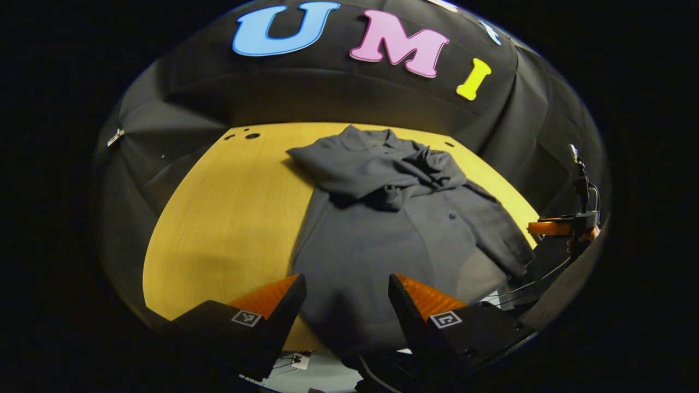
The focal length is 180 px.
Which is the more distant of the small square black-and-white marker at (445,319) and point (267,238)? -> point (267,238)
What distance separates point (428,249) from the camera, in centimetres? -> 23.0cm
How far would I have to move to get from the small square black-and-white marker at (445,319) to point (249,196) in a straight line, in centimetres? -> 33.2cm
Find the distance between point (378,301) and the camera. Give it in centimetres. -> 17.1cm
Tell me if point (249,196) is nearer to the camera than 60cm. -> yep
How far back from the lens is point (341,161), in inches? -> 12.8in
